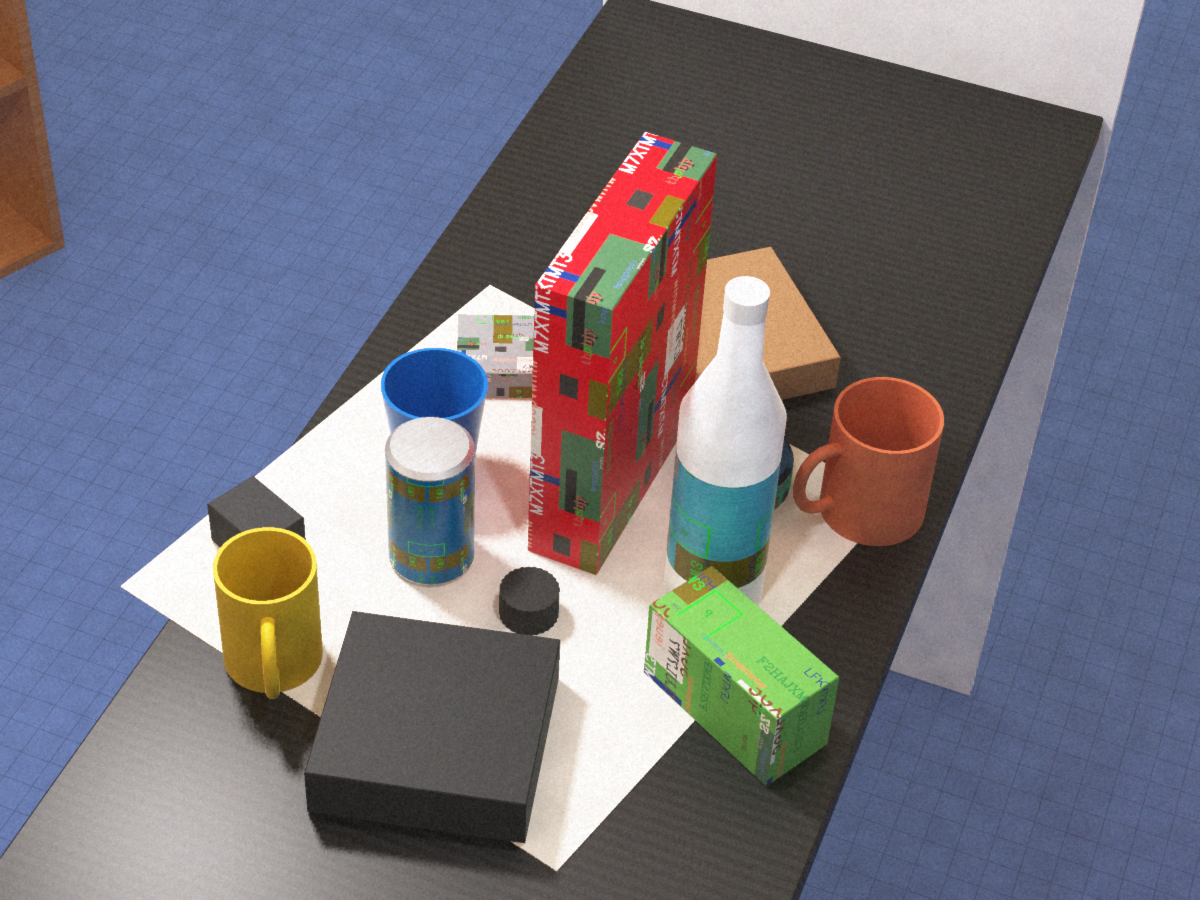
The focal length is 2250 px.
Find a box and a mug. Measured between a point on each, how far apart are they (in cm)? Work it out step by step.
Box: pixel (617, 349), depth ≈ 158.1 cm
Mug: pixel (871, 477), depth ≈ 171.4 cm
Offset in the image plane ≈ 21.5 cm
Depth offset = 171.4 − 158.1 = 13.3 cm
Distance = √(offset in the image plane² + depth offset²) = √(21.5² + 13.3²) = 25.3 cm
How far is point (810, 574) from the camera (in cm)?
174.2
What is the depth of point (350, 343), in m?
3.211
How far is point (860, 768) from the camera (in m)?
2.716
